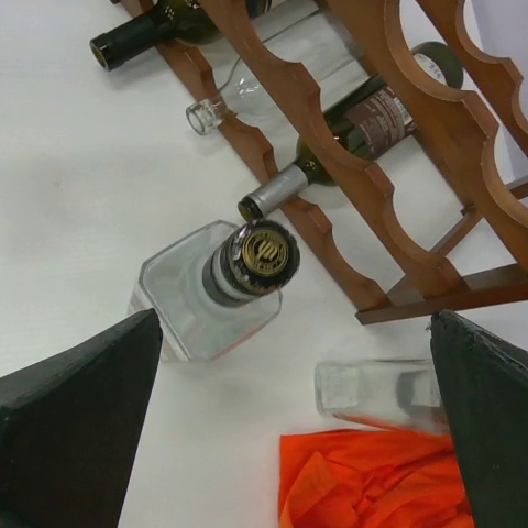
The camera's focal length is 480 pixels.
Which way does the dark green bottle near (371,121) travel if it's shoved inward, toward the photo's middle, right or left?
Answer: left
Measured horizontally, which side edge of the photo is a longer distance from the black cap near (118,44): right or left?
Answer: right
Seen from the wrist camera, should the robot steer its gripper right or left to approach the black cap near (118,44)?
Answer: left
